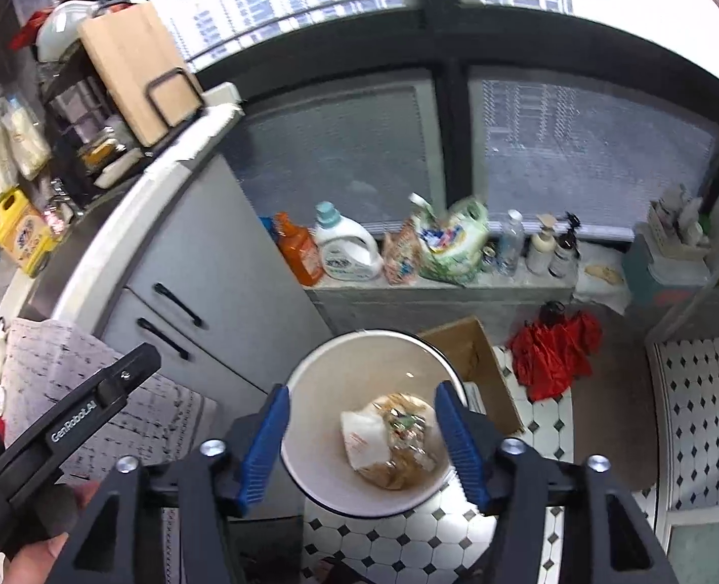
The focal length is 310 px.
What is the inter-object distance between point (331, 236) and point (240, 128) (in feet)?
1.197

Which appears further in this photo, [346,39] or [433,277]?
[433,277]

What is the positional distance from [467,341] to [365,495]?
0.460 m

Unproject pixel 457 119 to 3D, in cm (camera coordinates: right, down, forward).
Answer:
(19.6, -35.2, 54.0)

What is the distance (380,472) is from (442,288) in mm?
509

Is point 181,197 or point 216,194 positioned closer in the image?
point 181,197

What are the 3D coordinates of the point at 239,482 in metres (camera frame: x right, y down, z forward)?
(-0.030, 0.047, 0.063)

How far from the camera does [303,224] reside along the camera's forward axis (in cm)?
89.4

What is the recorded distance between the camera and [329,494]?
337 millimetres

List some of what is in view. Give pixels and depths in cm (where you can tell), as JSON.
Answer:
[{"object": "round trash bin", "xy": [311, 390], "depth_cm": 43.2}, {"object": "wooden cutting board", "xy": [131, 69]}, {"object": "yellow detergent jug", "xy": [20, 231]}, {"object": "grey cabinet", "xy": [210, 284], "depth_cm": 52.8}]

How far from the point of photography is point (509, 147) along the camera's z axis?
0.587 m

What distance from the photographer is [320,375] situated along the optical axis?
43.4cm

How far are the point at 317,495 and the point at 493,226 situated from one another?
67.8cm

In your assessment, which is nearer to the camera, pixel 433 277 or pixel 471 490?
pixel 471 490

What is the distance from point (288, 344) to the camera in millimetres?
810

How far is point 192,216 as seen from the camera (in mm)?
479

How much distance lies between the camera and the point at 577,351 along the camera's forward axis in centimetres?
78.7

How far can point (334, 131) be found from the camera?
638mm
